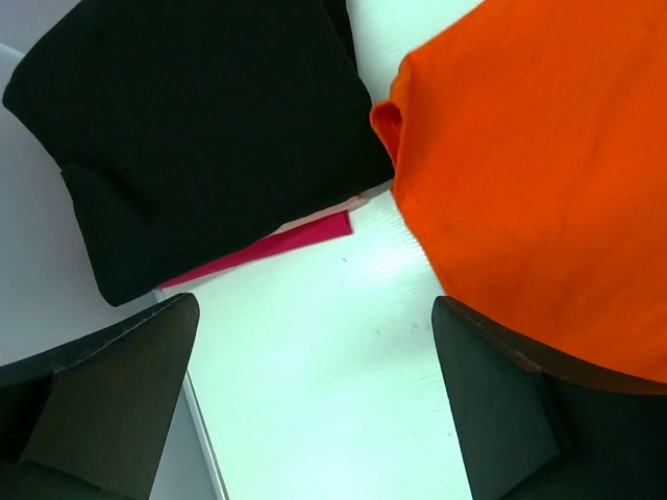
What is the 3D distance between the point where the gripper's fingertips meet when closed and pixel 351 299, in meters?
0.18

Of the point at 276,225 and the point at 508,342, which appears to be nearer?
the point at 508,342

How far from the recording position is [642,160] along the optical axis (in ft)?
0.81

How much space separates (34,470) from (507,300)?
0.872ft

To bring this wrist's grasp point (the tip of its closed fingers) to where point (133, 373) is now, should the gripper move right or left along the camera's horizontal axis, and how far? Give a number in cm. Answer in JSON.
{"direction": "left", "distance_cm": 4.3}

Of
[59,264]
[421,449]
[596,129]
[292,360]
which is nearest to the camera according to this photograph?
[596,129]

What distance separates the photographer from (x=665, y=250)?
0.787 feet

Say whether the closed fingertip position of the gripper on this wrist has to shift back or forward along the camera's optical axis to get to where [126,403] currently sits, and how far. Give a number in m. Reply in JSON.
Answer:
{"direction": "back", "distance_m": 0.052}

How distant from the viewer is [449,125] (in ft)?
0.93

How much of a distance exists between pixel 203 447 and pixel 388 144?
1.129 ft

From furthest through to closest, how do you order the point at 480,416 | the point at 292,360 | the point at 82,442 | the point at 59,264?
the point at 59,264 → the point at 292,360 → the point at 480,416 → the point at 82,442

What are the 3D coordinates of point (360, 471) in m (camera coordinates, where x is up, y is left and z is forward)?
(-0.175, -0.025, 0.329)

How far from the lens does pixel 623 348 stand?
248 millimetres

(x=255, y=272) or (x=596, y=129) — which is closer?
(x=596, y=129)

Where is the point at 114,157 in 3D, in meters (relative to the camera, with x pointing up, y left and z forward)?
(0.081, 0.176, 0.329)

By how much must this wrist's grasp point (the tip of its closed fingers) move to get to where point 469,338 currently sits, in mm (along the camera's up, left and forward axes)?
(-6, -44, -37)

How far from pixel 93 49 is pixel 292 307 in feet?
0.83

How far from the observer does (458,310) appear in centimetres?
12.4

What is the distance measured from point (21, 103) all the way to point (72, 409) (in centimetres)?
36.3

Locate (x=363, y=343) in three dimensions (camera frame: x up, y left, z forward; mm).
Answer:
(-69, -27, 326)

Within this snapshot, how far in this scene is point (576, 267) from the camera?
0.26 meters

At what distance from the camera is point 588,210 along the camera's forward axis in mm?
252

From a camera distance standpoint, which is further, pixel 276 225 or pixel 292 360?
pixel 292 360

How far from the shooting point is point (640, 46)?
24.4cm

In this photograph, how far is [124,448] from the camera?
3.82 inches

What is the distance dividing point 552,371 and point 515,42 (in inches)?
10.33

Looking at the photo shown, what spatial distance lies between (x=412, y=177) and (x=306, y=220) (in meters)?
0.09
